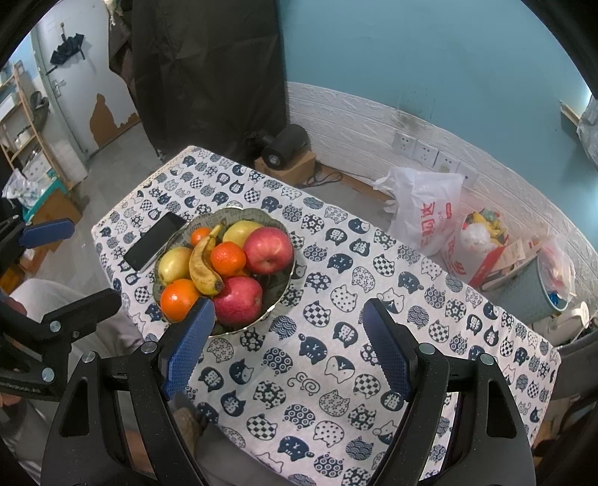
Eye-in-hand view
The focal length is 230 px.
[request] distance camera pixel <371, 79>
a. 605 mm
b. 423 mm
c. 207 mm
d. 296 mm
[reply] a. 605 mm
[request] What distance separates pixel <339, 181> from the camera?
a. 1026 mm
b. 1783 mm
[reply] a. 1026 mm
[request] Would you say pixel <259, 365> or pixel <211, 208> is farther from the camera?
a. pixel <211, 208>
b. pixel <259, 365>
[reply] a. pixel <211, 208>
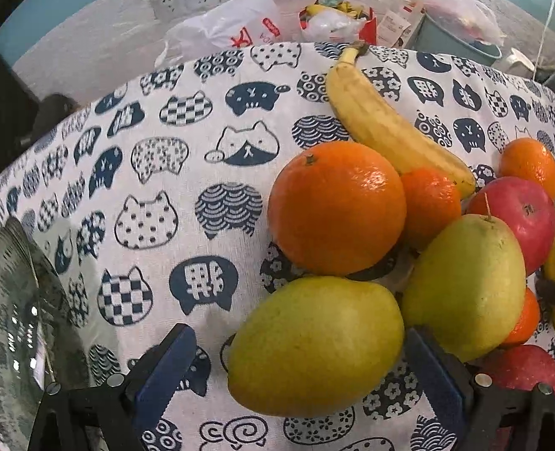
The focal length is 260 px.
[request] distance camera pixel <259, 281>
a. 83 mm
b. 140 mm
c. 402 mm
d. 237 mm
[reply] b. 140 mm
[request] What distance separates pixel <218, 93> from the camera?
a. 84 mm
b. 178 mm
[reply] b. 178 mm
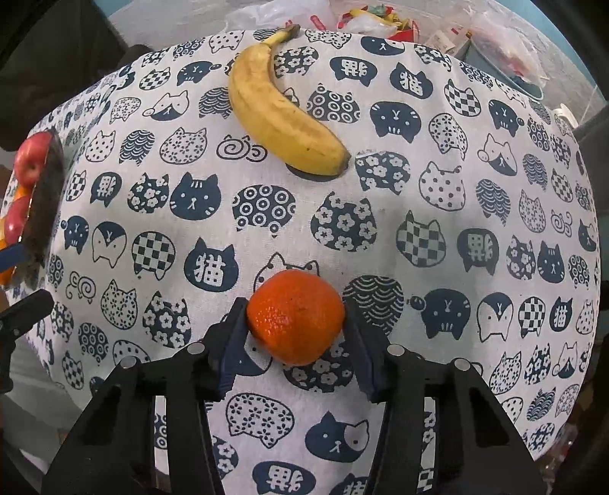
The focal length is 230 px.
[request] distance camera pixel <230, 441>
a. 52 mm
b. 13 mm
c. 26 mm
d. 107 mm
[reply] d. 107 mm
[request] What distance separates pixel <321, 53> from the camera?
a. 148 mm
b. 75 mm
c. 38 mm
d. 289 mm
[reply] a. 148 mm
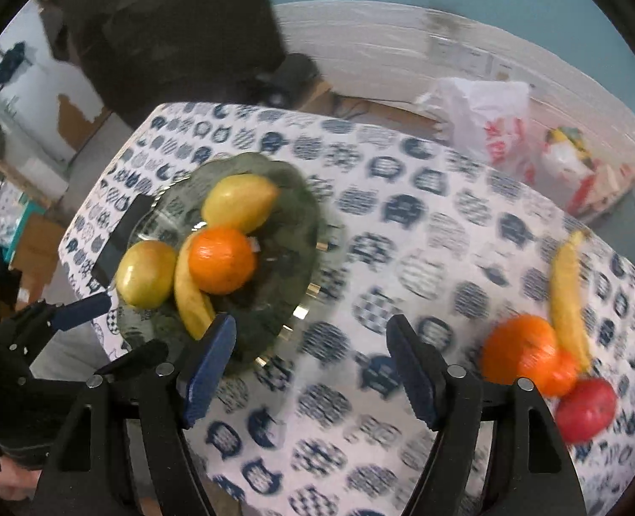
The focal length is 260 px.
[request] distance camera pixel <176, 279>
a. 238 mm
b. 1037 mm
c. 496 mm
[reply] a. 238 mm
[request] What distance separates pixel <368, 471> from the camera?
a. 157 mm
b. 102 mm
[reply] a. 157 mm
